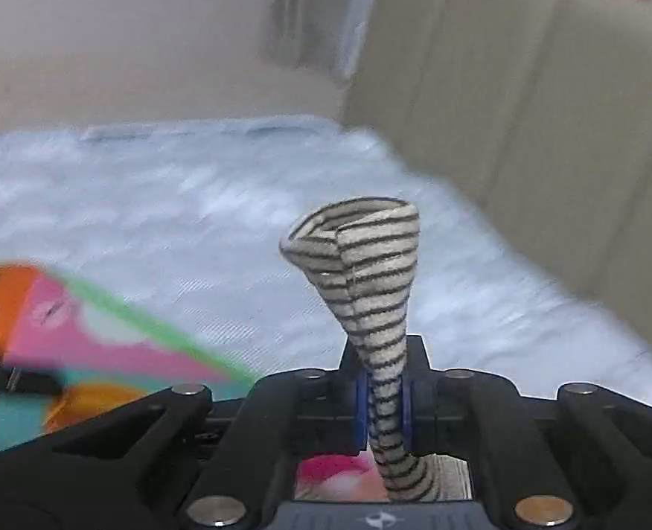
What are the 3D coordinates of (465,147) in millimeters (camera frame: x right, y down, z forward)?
(187, -159, 744)

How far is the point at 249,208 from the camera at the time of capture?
0.636 m

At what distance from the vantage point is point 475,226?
2.325 feet

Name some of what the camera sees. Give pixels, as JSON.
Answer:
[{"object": "striped garment", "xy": [367, 263]}]

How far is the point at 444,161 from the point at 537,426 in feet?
2.411

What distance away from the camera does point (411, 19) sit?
0.817 metres

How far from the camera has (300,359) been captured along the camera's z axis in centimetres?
45.9

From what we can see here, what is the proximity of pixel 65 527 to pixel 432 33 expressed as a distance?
834 millimetres

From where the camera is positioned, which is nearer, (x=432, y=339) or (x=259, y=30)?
(x=432, y=339)

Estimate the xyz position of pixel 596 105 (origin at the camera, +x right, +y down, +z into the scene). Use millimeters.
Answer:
(301, -178, 570)

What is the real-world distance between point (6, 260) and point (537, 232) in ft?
1.926

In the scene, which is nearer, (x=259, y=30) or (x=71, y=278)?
(x=71, y=278)

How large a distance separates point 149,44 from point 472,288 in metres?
1.472

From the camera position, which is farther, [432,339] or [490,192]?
[490,192]

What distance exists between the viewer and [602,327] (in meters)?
0.566

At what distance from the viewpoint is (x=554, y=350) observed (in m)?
0.528

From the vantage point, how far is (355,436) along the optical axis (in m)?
0.097

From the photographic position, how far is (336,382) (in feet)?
0.341
